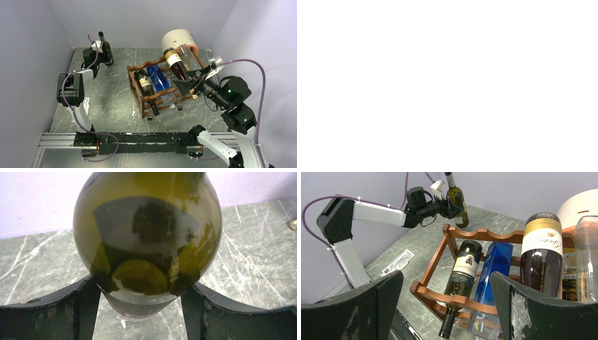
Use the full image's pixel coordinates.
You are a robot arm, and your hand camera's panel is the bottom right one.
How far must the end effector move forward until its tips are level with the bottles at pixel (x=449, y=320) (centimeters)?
4.3
